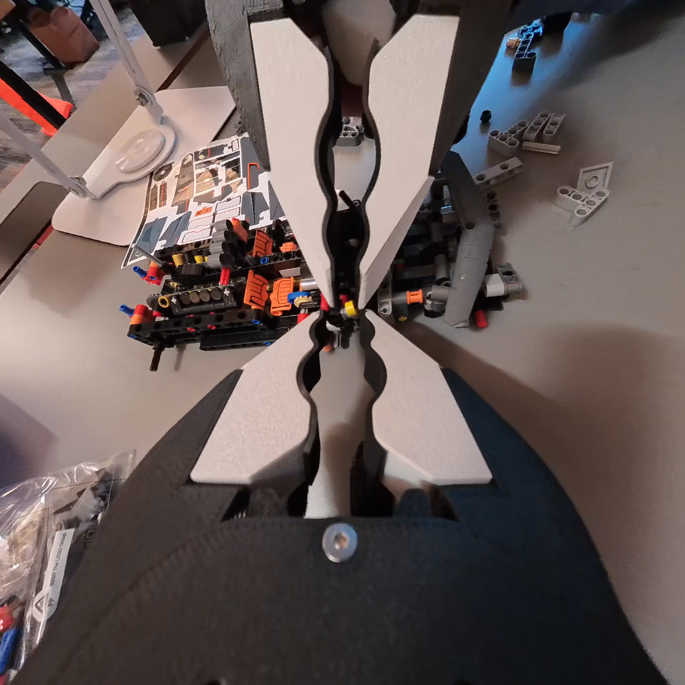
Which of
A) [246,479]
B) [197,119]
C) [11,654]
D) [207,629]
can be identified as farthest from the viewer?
[197,119]

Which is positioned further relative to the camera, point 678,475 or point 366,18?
point 678,475

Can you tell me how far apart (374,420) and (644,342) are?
154mm

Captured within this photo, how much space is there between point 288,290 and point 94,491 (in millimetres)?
170

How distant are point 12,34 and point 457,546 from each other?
6.822 metres

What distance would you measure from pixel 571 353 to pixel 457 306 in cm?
6.8

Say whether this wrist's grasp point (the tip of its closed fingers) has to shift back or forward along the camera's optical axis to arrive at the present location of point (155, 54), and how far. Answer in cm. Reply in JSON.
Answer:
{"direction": "forward", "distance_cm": 28.1}

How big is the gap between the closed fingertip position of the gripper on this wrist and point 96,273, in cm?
27.1

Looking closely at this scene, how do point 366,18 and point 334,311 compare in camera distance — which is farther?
point 334,311

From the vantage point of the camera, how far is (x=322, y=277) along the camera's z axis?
13.3 centimetres

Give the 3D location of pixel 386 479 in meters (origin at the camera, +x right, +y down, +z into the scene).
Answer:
(0.011, 0.034, 0.071)

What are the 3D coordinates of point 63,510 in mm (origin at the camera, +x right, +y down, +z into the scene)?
(-165, 99, 170)

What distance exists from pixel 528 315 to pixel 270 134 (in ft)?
0.501

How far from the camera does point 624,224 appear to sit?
0.163 metres

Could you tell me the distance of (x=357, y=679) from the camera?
0.036 metres

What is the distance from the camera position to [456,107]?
9.4 centimetres

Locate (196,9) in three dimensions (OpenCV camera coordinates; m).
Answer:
(-0.212, -0.482, 0.416)

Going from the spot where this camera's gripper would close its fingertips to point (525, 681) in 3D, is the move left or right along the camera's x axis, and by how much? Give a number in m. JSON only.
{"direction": "right", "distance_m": 0.023}

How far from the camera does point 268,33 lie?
9.1cm

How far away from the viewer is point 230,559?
1.85 inches

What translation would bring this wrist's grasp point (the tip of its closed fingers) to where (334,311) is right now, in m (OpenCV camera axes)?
(-0.004, -0.001, 0.001)

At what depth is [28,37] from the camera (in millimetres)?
2677

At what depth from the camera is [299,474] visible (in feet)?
0.237

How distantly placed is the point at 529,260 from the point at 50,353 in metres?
0.378

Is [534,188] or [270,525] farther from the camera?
[534,188]

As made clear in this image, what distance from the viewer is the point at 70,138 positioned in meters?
0.403

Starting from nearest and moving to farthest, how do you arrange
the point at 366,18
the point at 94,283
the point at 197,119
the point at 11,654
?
1. the point at 366,18
2. the point at 11,654
3. the point at 94,283
4. the point at 197,119
